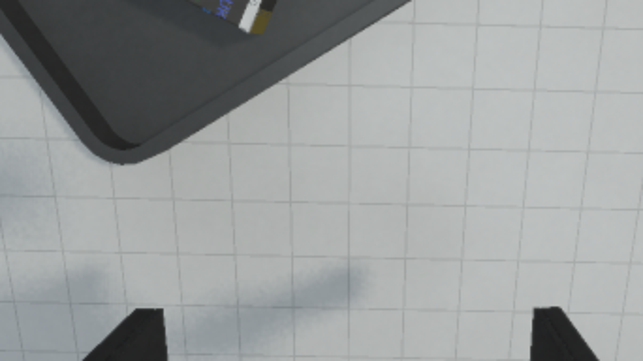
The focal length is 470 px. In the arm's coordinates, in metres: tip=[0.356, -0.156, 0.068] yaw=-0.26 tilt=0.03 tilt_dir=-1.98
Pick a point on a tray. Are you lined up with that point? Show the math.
Tray: pixel (155, 40)
Where the gripper would land: (363, 233)
Error right in the image ≈ -0.080 m
Error up in the image ≈ 0.081 m
Image right, in the arm's axes = (cos(yaw), sin(yaw)) = (cos(-0.26), sin(-0.26)) = (0.966, -0.257)
Image up, in the arm's axes = (-sin(yaw), cos(yaw)) = (0.257, 0.966)
Move = error right × image right + error up × image up = -0.080 × (0.966, -0.257) + 0.081 × (0.257, 0.966) = (-0.056, 0.099) m
Goal = tip + move = (0.356, -0.156) + (-0.056, 0.099) = (0.300, -0.057) m
Distance to move = √((-0.056)² + 0.099²) = 0.114 m
Lined up (within 0.02 m)? 0.114 ≥ 0.02, so no
